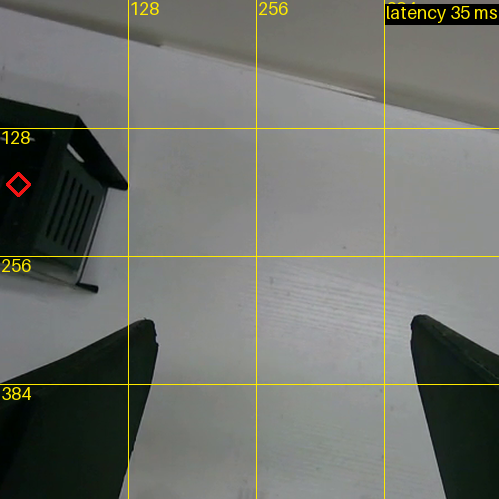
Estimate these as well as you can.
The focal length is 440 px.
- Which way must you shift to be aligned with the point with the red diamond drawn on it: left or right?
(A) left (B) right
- (A) left
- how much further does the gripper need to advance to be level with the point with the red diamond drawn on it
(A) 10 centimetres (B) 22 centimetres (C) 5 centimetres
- (B) 22 centimetres
